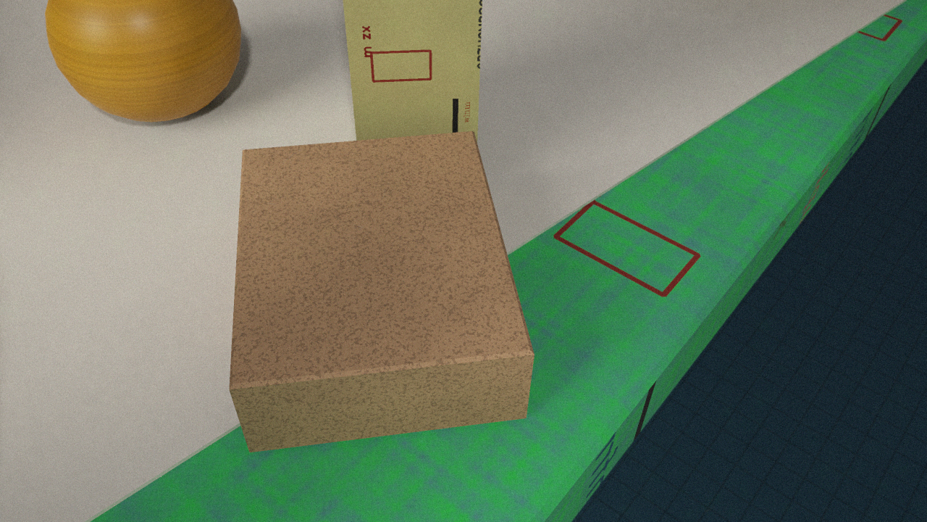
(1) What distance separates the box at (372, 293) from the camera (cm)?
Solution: Approximately 19.0 centimetres.
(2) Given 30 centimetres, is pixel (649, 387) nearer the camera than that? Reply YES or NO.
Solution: YES
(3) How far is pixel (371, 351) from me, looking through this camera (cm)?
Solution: About 17.8 centimetres from the camera.
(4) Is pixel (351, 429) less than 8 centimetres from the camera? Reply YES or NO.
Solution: NO
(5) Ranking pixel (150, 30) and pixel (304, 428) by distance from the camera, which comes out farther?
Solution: Pixel (150, 30) is farther.
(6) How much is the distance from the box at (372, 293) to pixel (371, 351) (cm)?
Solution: Estimated: 1.7 centimetres.
